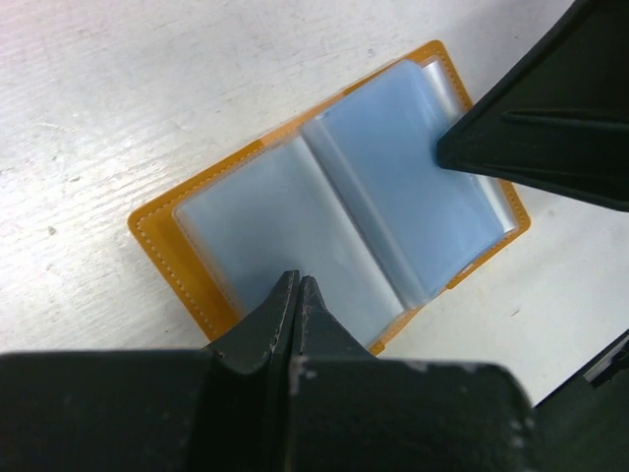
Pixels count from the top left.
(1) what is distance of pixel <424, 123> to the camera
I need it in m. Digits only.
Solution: 0.174
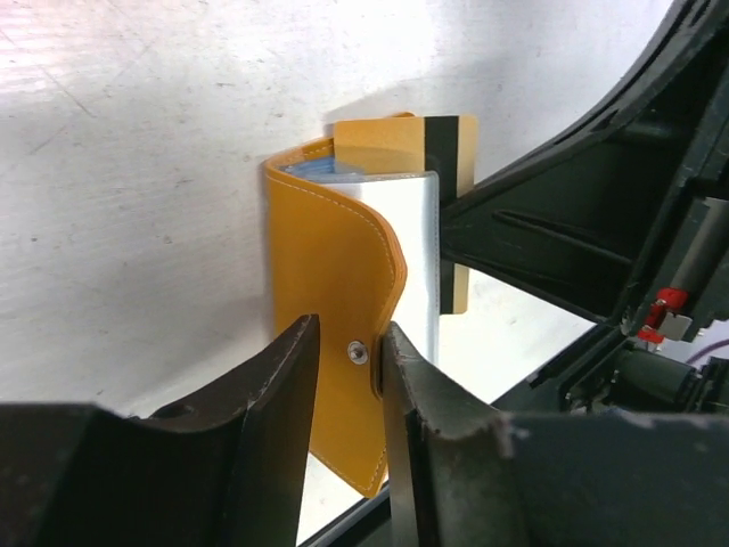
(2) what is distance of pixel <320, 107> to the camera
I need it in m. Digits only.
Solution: 0.172
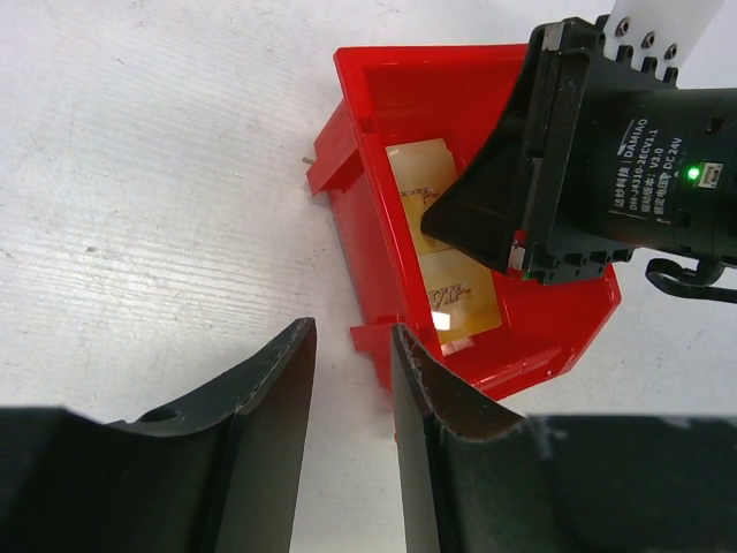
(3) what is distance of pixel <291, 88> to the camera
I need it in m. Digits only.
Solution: 0.264
